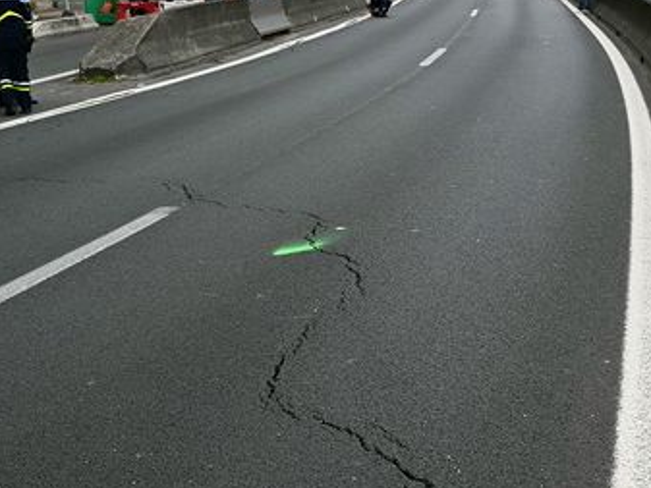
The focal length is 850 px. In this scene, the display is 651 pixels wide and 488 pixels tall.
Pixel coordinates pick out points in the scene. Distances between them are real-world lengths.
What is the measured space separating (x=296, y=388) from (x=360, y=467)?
74 cm

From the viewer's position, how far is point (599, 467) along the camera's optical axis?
3.37 m

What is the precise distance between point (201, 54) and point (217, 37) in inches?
42.8

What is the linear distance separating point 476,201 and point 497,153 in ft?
5.91

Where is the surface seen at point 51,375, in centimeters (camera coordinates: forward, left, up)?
(441, 133, -64)

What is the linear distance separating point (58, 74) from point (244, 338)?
12006 millimetres

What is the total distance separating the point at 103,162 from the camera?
865 cm

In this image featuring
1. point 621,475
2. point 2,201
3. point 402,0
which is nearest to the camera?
point 621,475

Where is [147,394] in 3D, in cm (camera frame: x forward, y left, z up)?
(417, 83, -71)

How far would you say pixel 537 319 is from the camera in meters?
4.76

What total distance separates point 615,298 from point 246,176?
13.2 ft

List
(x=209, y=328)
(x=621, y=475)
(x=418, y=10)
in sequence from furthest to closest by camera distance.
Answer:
(x=418, y=10) → (x=209, y=328) → (x=621, y=475)

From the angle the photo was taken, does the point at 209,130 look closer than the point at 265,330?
No

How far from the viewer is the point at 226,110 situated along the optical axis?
37.2ft

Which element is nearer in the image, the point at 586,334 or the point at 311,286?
the point at 586,334

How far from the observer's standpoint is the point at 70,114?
11.3 m

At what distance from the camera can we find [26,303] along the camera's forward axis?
5.29m

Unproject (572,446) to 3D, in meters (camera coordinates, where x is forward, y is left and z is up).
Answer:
(3.52, -1.05, -0.86)

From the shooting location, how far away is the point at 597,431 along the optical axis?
11.9 ft

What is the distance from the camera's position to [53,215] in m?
7.00

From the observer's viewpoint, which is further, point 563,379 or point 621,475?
point 563,379

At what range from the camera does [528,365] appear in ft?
13.9

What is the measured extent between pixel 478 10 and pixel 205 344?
27.0m
